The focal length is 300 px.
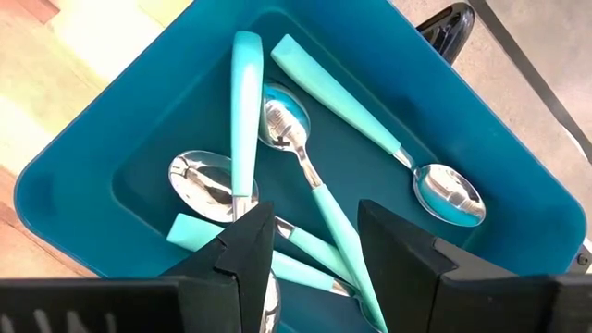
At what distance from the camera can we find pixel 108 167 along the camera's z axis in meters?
0.18

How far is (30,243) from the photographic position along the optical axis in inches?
6.83

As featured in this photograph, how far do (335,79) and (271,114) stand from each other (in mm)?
57

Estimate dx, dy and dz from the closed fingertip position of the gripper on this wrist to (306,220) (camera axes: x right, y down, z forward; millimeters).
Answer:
(-2, 20, 101)

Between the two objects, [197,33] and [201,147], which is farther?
[201,147]

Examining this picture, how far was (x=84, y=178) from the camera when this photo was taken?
6.30 inches

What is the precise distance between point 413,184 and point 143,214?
0.621 feet

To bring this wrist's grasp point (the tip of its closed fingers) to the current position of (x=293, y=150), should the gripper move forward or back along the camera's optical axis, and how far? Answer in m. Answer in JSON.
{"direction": "forward", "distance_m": 0.090}

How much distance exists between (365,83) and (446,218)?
0.12 meters

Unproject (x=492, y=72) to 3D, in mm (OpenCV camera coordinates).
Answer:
(885, -414, 1340)

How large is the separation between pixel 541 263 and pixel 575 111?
1.78m

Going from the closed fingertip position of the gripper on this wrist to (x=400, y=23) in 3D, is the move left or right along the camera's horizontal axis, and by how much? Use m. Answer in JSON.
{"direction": "right", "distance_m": 0.046}

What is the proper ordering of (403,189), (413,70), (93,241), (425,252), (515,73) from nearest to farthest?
(425,252), (93,241), (413,70), (403,189), (515,73)

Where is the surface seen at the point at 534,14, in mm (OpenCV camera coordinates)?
(1115, -703, 1394)

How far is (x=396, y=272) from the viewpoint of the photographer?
0.08 meters

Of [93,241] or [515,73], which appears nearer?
[93,241]

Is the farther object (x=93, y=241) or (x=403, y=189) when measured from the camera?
(x=403, y=189)

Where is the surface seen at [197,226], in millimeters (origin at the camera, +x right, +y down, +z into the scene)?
(-58, 36, 180)

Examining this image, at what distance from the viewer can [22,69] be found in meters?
0.17

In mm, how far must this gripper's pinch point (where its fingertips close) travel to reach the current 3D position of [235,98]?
96

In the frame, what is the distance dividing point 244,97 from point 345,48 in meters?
0.08

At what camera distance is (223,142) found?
0.20 metres

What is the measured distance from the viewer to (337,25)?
0.19 m

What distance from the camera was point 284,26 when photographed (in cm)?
20.8

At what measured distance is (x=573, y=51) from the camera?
1457 mm

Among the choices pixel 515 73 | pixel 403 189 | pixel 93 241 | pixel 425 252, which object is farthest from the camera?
pixel 515 73

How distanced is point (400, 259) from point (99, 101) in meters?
0.13
